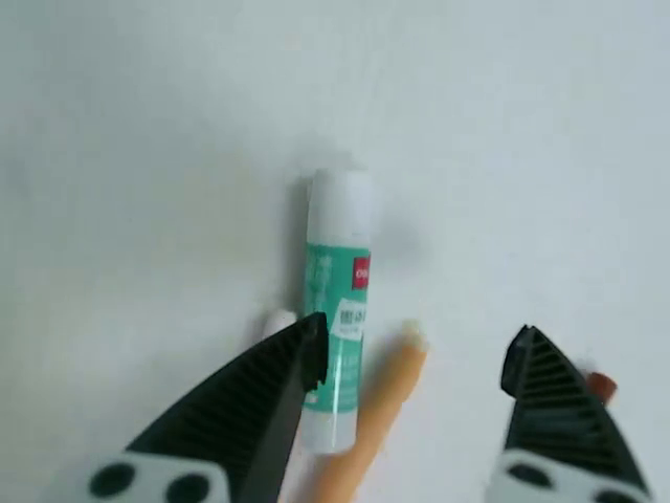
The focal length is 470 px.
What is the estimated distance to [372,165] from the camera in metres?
0.157

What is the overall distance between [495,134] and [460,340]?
0.073m

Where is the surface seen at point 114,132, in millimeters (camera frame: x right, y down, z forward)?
(-71, -36, 145)

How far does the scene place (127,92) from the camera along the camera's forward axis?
0.144m

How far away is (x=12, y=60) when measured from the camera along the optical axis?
0.138m

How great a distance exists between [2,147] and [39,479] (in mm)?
108

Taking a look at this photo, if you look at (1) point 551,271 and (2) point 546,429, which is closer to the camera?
(2) point 546,429

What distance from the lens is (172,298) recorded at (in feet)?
0.505

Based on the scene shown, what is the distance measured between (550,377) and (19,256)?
0.503 feet

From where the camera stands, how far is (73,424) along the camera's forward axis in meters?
0.155

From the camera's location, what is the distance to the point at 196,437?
0.282 feet

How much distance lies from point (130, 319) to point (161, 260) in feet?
0.071

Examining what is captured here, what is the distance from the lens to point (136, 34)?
0.142m

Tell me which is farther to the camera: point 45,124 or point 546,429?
point 45,124

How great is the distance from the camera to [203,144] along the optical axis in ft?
0.488

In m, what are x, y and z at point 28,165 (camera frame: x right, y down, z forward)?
(-0.096, -0.026, 0.142)

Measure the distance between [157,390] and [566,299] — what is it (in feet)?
0.484

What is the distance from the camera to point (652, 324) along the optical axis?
18.1cm

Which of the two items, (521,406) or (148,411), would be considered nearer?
(521,406)

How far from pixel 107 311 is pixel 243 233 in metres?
0.050

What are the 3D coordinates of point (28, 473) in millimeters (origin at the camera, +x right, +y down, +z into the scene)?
(-105, 73, 155)
